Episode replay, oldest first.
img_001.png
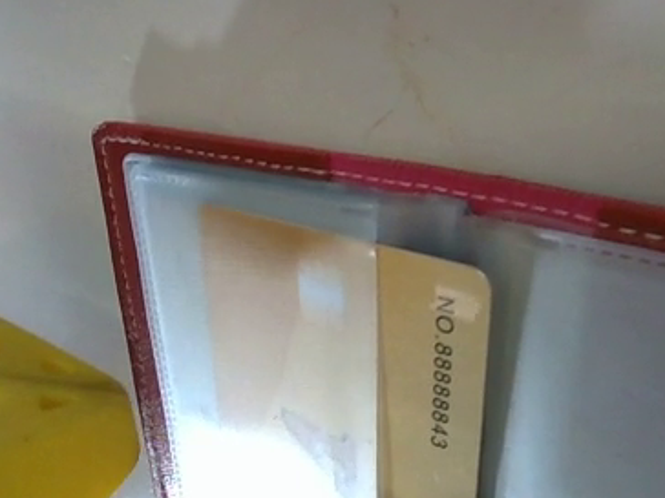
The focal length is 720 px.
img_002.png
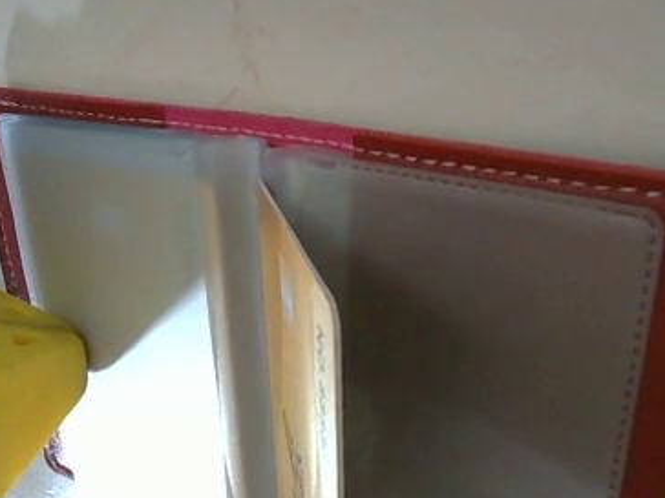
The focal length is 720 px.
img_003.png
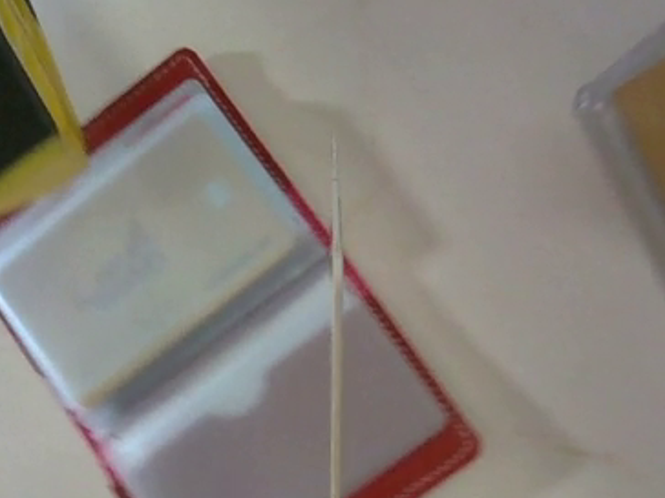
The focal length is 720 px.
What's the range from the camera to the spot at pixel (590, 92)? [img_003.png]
22.0 cm
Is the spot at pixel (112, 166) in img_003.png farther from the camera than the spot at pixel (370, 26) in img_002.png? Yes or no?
yes
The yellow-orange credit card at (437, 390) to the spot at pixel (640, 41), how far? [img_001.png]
5.2 cm
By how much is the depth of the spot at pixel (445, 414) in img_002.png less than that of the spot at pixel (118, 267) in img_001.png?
4.1 cm
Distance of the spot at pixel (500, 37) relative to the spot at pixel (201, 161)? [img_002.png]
5.4 cm
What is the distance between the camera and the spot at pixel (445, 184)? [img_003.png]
22.3 cm
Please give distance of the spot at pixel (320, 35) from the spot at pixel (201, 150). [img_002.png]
2.9 cm
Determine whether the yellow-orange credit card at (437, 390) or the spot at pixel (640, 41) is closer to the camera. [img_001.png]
the spot at pixel (640, 41)
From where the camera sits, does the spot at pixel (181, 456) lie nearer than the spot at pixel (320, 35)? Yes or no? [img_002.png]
no
